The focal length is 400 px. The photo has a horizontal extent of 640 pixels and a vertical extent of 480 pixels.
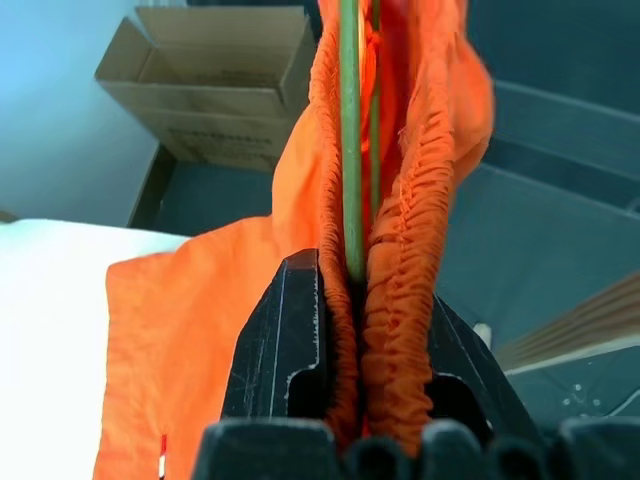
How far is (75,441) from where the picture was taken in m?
0.30

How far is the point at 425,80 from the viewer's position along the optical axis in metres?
0.08

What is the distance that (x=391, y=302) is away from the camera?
0.211 ft

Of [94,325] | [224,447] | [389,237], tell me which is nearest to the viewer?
[224,447]

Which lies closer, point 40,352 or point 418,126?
point 418,126

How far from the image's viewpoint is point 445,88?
0.261ft

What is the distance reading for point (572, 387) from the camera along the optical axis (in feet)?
2.66

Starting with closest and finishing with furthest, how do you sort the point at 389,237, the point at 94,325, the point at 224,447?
1. the point at 224,447
2. the point at 389,237
3. the point at 94,325

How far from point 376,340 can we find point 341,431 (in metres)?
0.01

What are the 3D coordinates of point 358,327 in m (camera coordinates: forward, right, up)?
(0.069, 0.008, -0.016)

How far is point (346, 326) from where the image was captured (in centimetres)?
6.6

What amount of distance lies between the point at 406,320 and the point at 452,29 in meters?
0.07

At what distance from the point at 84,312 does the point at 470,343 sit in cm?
37.3

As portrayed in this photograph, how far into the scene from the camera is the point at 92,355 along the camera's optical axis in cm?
33.1

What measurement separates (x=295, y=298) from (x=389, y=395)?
2.2cm

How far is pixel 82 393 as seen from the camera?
0.32 meters

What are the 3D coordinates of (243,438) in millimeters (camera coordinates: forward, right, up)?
(48, -9, -24)

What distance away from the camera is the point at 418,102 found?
0.08 m

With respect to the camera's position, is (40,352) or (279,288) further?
(40,352)

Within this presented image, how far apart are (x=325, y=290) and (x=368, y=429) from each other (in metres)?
0.02

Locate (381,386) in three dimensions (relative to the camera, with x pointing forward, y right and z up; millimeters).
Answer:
(61, 10, -23)

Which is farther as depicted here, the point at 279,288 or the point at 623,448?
the point at 279,288

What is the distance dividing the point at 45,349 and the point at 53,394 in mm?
44
